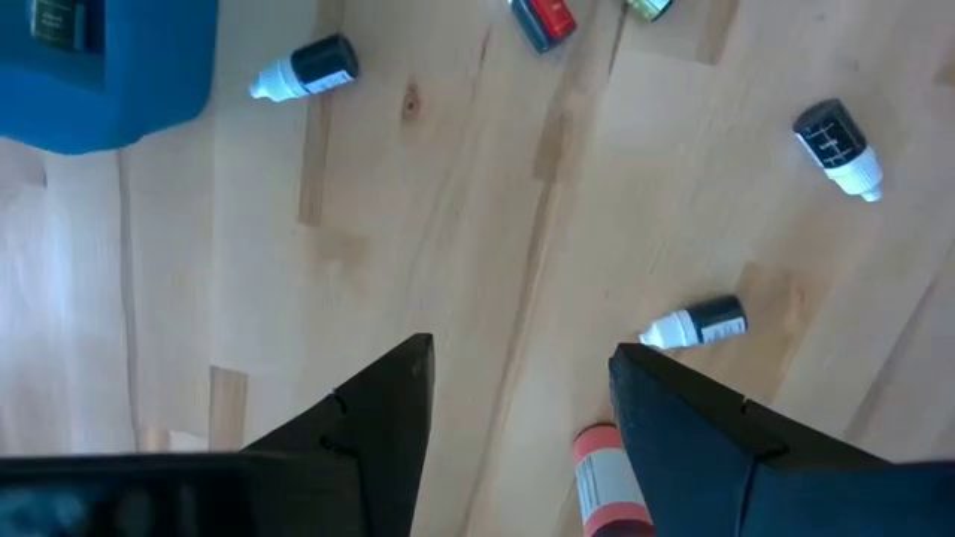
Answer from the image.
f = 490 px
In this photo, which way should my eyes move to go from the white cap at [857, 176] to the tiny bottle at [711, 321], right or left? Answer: left
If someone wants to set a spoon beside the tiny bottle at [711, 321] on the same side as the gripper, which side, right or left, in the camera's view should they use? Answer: left
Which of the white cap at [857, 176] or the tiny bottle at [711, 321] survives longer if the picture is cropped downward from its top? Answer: the tiny bottle
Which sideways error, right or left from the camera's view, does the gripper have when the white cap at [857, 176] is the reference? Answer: left
